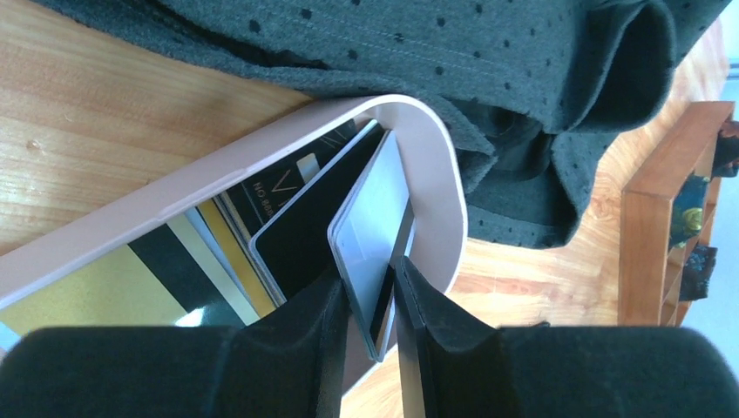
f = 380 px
> What's the camera depth reading for the surface at (605, 231)?
43.0 cm
> State how much farther from the camera the surface at (624, 136) is than the surface at (354, 243).
28.1 cm
> From the camera, how far is the surface at (393, 392)?
23.9 cm
